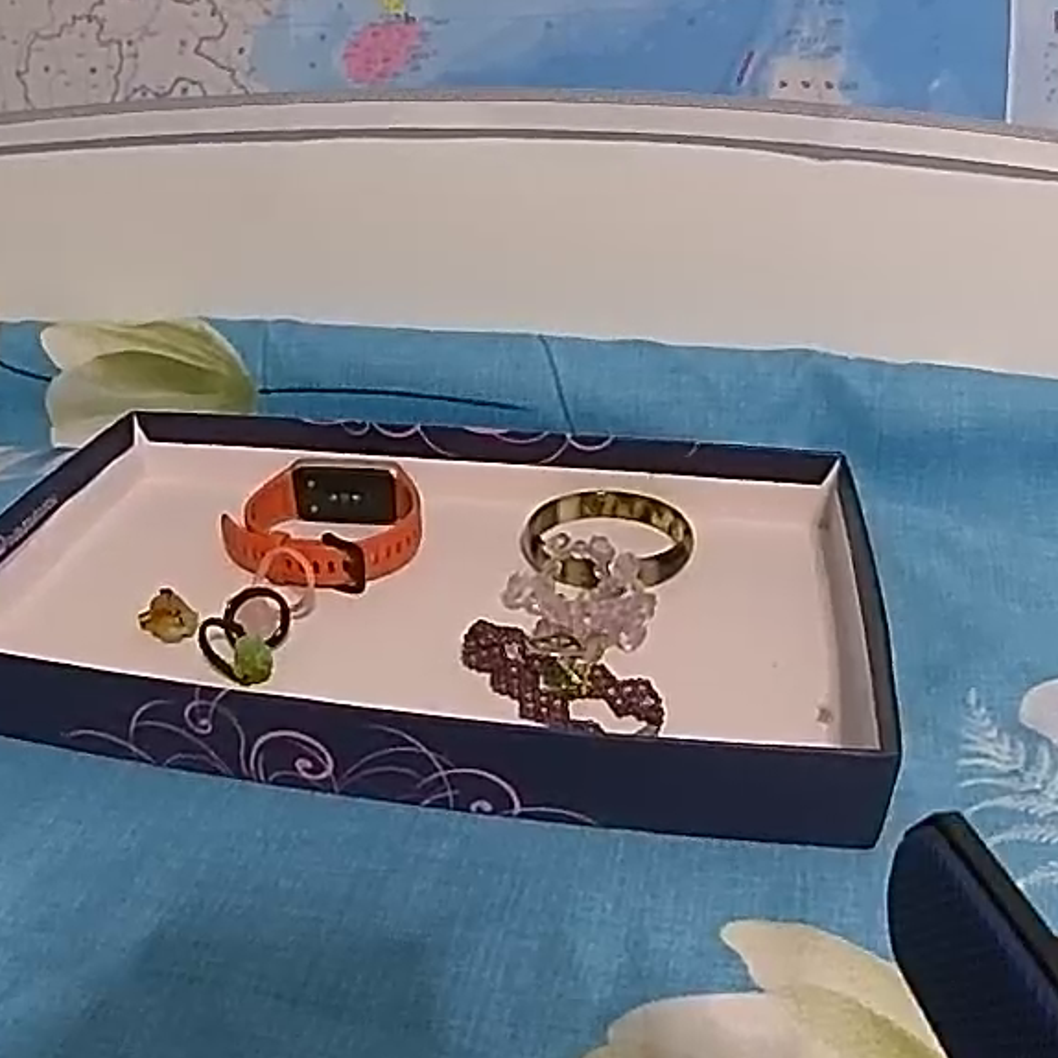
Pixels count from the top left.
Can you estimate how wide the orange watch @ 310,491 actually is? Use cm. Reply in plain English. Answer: From the image, the width of the orange watch @ 310,491 is estimated at 7.2 centimeters.
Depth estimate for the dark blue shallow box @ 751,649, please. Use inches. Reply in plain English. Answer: The camera is separated from the dark blue shallow box @ 751,649 by 13.8 inches.
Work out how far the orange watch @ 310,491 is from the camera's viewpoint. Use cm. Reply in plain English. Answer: In this image, the depth of the orange watch @ 310,491 is roughly 43.3 centimeters.
